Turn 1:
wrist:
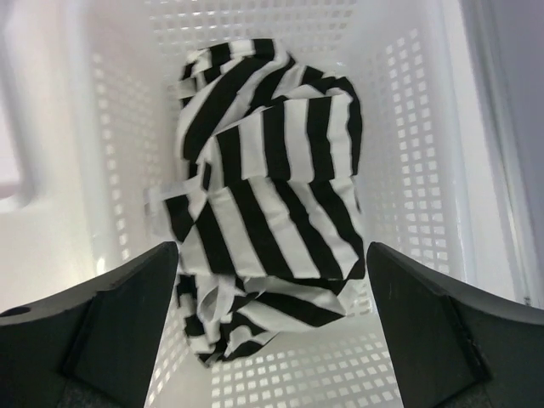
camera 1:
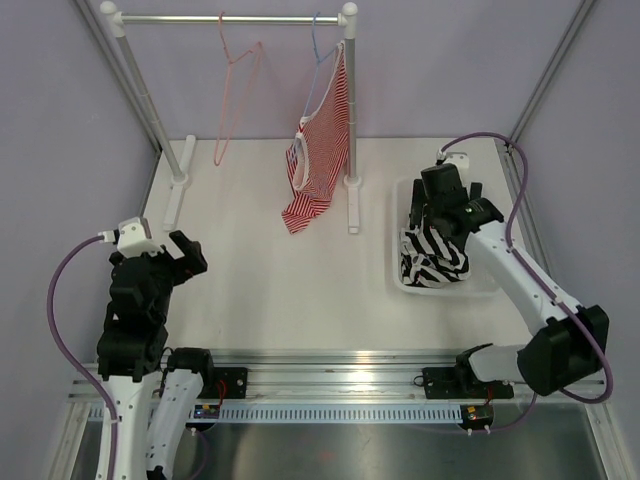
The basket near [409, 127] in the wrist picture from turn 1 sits twenty-eight centimetres from the camera.
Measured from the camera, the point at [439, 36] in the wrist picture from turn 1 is twenty-five centimetres away.
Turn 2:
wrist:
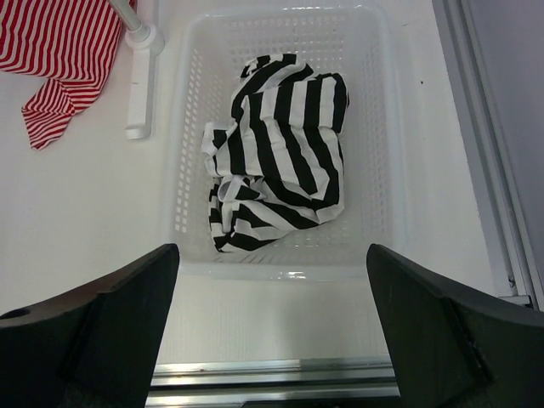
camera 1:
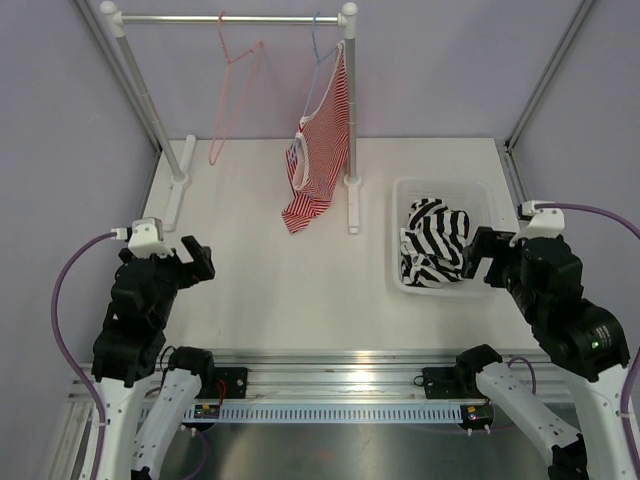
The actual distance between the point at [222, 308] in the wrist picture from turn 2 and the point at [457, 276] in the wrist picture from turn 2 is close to thirty-one centimetres.
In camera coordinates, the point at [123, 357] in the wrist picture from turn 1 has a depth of ten centimetres.
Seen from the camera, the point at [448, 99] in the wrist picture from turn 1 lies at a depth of twenty-five centimetres.
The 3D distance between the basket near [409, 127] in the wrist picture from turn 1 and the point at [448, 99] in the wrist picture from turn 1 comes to four centimetres.
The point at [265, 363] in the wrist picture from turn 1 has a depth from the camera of thirty-one centimetres.
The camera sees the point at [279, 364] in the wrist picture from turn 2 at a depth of forty-two centimetres.
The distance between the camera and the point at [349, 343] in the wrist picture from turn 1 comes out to thirty-two centimetres.
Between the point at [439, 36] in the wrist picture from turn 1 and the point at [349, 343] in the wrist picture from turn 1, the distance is twenty-eight centimetres.
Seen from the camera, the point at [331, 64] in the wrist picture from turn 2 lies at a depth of forty-nine centimetres.
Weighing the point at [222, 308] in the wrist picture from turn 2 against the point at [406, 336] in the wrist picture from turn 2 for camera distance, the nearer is the point at [406, 336] in the wrist picture from turn 2.
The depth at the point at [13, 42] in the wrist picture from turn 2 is forty-one centimetres.
